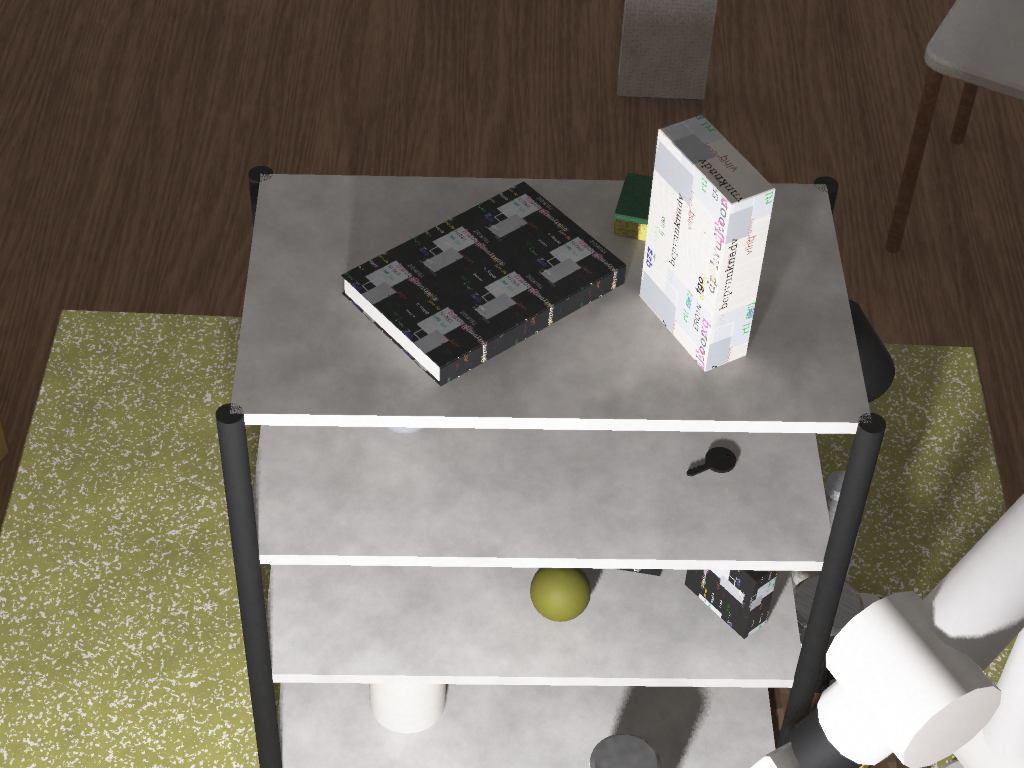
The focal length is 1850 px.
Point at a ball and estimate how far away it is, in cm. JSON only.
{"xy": [560, 593], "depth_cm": 168.9}
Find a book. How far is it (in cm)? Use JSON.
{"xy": [482, 282], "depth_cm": 150.2}
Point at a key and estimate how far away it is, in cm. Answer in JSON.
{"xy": [716, 461], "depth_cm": 163.3}
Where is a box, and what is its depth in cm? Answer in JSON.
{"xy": [705, 241], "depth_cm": 139.4}
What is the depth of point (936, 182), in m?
3.706
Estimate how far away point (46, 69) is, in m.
3.865
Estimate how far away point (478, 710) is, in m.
1.865
